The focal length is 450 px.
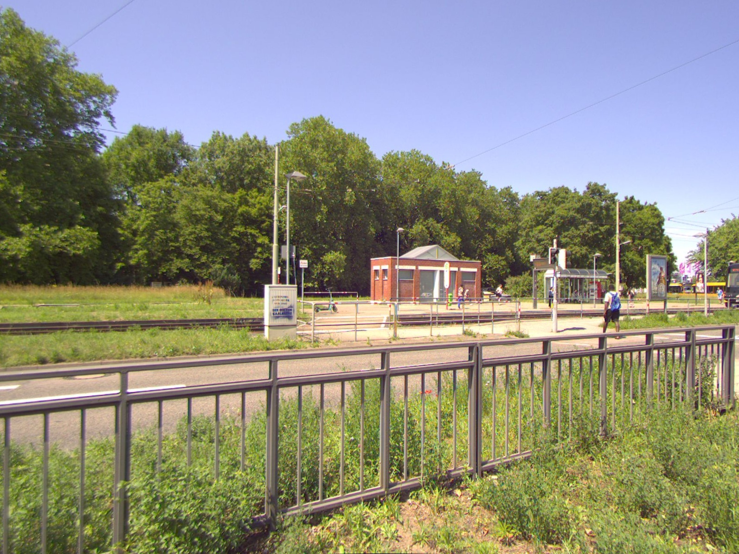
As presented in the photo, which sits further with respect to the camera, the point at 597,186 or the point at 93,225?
the point at 597,186

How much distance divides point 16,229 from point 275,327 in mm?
37568

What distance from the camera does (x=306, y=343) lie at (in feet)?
37.3

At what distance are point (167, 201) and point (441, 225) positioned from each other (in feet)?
127

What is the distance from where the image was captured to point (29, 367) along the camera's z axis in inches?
339

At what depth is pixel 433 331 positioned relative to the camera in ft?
46.0

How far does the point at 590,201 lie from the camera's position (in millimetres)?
65076

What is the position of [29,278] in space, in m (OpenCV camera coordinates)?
(-26.30, 0.10, 36.16)

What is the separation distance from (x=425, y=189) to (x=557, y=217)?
20.1 m

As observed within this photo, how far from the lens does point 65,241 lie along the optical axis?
3743 cm

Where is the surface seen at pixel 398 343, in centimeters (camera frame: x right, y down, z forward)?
(81, 174, 1234)

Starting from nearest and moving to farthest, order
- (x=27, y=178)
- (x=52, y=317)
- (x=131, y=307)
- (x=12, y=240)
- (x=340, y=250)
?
1. (x=52, y=317)
2. (x=131, y=307)
3. (x=12, y=240)
4. (x=27, y=178)
5. (x=340, y=250)

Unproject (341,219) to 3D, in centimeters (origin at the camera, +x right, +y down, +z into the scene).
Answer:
(-346, -685, 5622)

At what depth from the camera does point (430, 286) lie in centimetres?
3447

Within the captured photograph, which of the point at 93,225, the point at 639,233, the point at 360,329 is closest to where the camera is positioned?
the point at 360,329

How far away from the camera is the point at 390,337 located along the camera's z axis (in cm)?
1254

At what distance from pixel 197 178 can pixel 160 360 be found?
182 feet

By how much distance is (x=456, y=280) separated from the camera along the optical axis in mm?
35418

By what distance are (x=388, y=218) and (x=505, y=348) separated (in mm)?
56295

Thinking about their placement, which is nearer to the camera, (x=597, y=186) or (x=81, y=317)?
(x=81, y=317)

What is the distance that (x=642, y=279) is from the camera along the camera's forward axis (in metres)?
19.8

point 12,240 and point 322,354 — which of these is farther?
point 12,240

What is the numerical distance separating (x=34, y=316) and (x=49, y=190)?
30.3m
